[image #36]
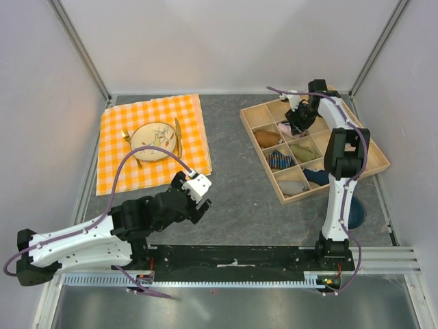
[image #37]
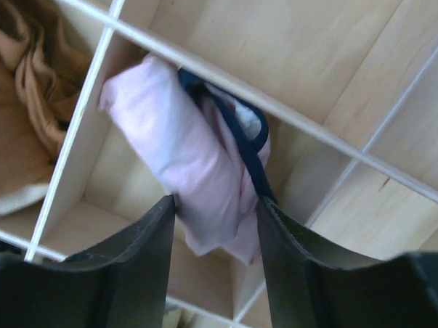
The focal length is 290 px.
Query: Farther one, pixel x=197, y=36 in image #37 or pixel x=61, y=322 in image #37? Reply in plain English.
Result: That's pixel x=197, y=36 in image #37.
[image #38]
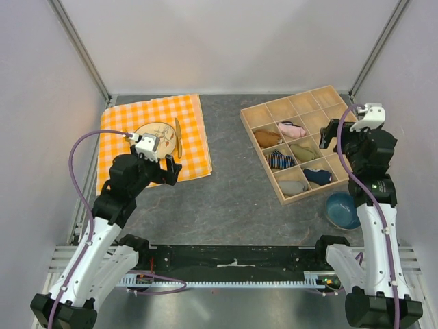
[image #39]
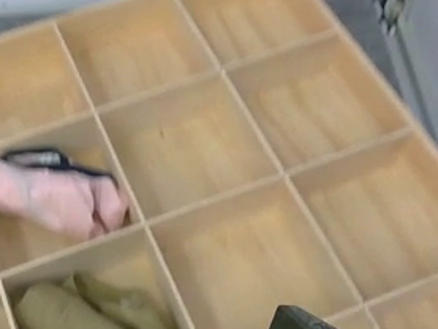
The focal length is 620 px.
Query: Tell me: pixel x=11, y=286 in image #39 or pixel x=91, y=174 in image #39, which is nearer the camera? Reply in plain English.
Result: Closer: pixel x=11, y=286 in image #39
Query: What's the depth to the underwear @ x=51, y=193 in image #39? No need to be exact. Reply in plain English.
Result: Somewhere near 45 centimeters.
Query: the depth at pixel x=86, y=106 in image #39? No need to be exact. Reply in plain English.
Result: 55 centimeters from the camera.
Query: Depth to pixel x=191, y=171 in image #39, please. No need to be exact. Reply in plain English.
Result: The depth is 52 centimeters.
